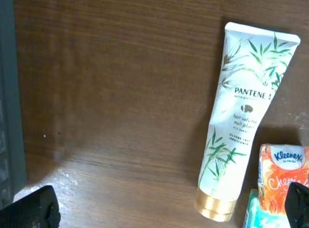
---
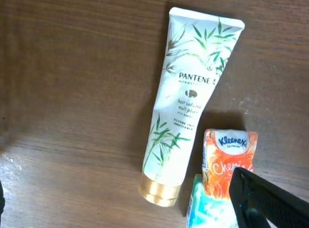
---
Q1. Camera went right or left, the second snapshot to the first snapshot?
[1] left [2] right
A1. [1]

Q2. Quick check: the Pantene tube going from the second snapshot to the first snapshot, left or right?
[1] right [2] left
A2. [1]

